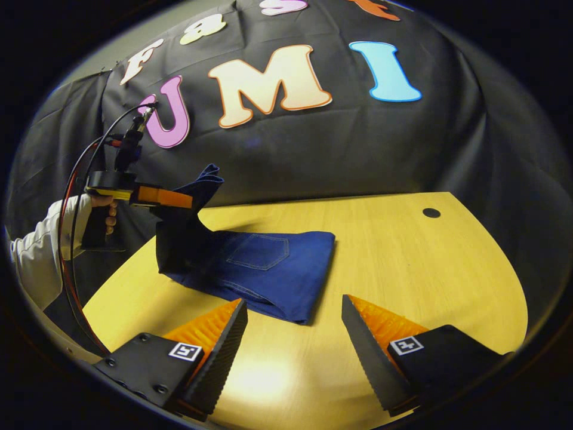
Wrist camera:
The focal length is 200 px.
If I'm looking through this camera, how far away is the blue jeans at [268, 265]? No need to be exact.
37 cm
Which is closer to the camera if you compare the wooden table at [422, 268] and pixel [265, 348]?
Pixel [265, 348]
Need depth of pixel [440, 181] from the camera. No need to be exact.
48 cm
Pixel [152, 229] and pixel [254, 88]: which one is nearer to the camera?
Pixel [254, 88]
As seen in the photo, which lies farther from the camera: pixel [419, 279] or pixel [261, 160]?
Pixel [261, 160]
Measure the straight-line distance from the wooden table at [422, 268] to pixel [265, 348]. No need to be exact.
33 cm
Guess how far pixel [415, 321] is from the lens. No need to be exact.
20 cm
